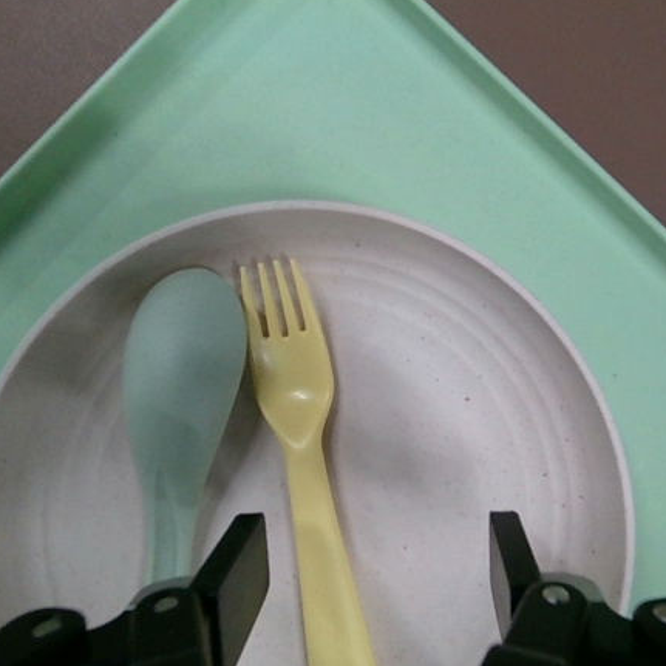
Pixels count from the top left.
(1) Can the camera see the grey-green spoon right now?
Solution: yes
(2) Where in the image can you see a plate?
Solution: column 490, row 402
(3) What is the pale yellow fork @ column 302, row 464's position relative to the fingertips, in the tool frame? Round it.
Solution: 1 in left, then 1 in up, then 1 in forward
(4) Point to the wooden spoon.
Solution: I'd need a view that shows the wooden spoon, and this one doesn't.
